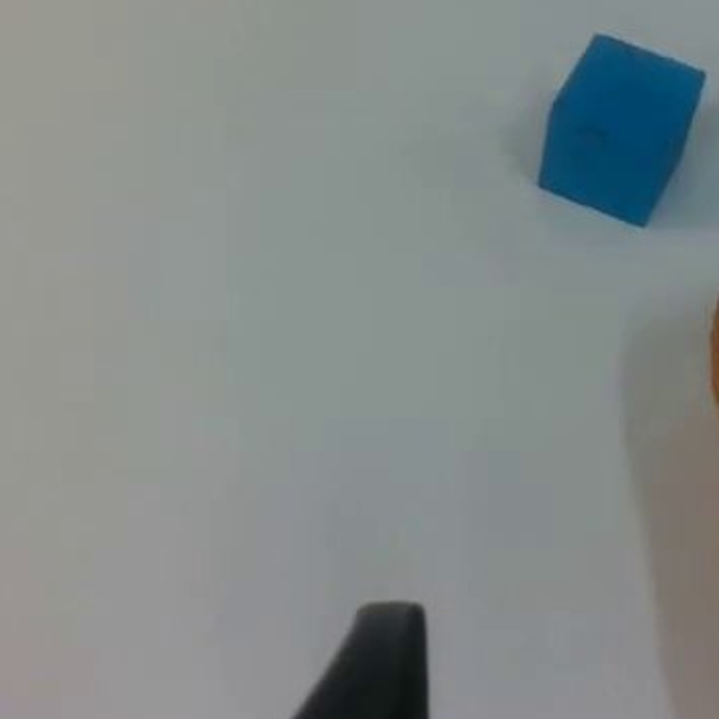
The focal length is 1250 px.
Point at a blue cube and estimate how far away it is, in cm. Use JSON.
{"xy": [625, 105], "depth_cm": 49.9}
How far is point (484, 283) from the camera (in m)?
0.508
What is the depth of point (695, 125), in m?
0.561
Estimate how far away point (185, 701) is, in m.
0.408
